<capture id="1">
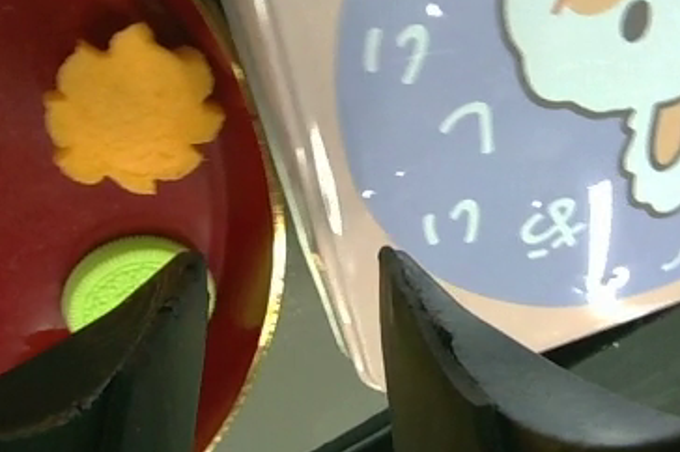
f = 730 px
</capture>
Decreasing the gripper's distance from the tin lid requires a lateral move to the right.
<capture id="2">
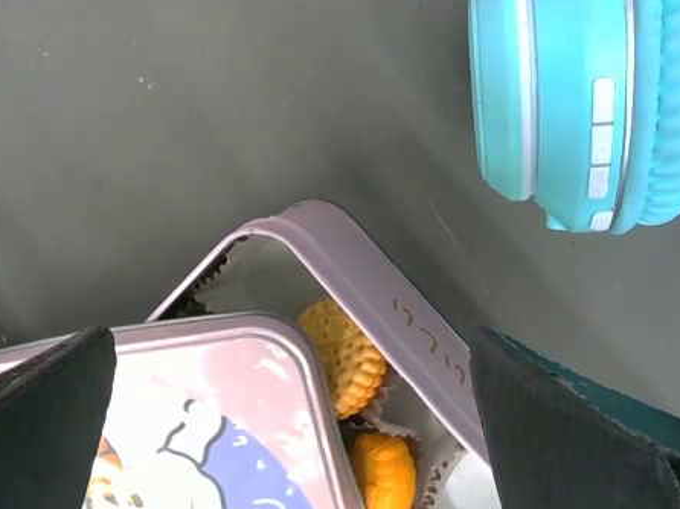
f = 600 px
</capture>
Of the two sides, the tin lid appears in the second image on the left.
